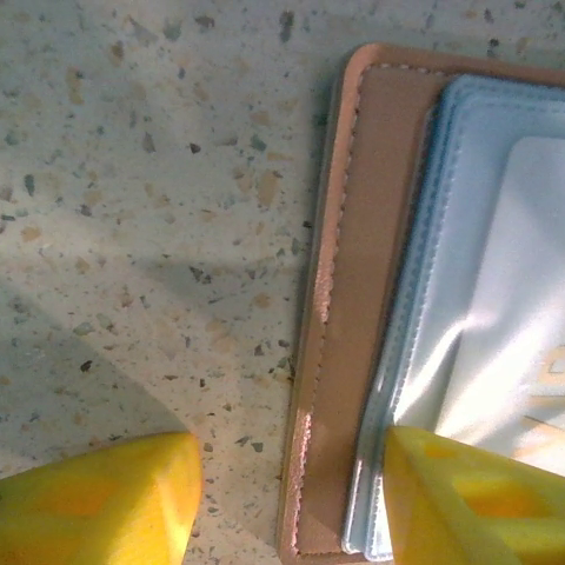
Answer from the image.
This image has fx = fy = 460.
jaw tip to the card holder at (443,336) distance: 3.9 centimetres
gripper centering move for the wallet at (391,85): right: 1.6 centimetres, then up: 6.8 centimetres
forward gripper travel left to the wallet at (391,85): 1.2 centimetres
